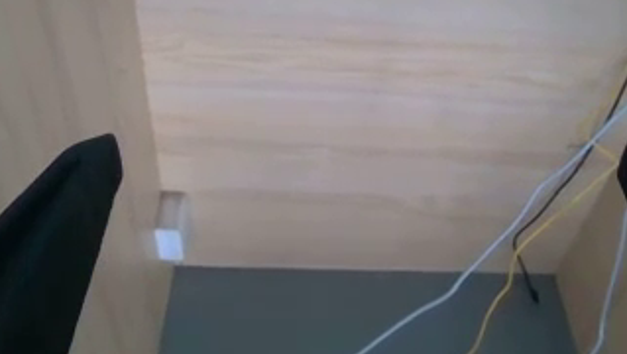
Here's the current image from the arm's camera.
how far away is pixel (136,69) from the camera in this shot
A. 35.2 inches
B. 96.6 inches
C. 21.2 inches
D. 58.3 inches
A
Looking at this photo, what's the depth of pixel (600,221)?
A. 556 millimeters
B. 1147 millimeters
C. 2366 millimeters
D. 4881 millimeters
B
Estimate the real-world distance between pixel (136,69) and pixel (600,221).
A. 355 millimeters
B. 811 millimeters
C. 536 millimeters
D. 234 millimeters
B
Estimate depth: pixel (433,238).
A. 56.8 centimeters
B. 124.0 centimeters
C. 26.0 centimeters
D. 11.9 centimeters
B
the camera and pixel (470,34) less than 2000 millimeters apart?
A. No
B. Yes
B
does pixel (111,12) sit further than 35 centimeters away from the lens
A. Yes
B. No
A
